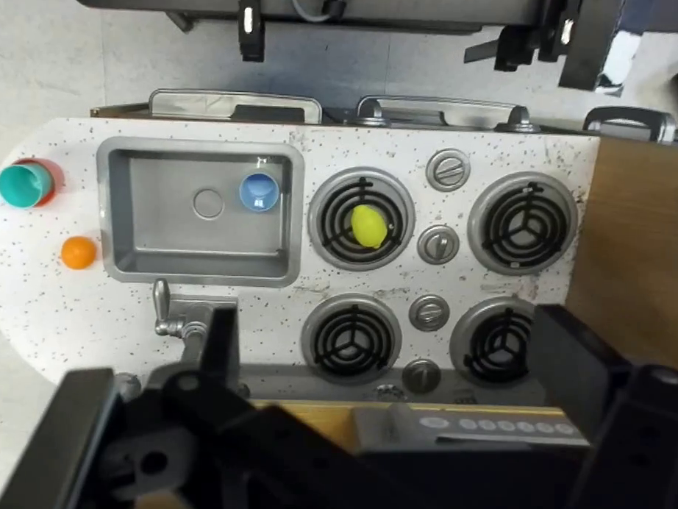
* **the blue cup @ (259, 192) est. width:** 49 mm
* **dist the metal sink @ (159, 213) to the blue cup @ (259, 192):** 158 mm
